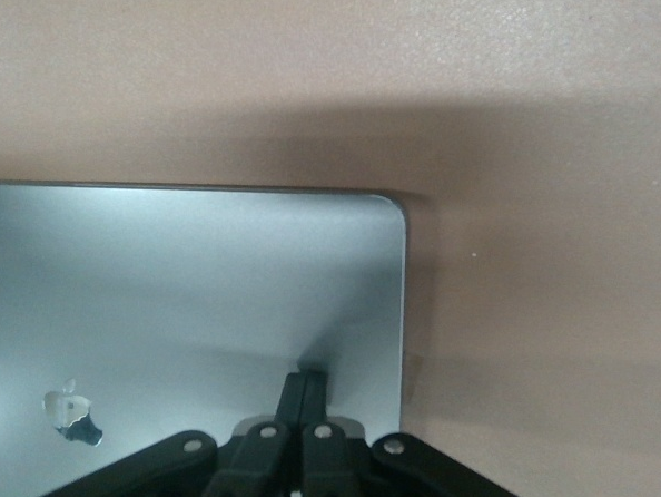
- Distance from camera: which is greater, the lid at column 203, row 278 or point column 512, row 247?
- It's the lid at column 203, row 278.
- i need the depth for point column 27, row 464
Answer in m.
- Somewhere near 0.231 m.
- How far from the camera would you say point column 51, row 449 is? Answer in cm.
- Roughly 22.1 cm from the viewpoint.
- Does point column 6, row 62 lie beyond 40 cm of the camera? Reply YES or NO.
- NO
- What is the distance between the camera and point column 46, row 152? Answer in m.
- I'd say 0.171 m.
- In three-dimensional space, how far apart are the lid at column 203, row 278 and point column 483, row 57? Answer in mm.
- Around 120 mm.
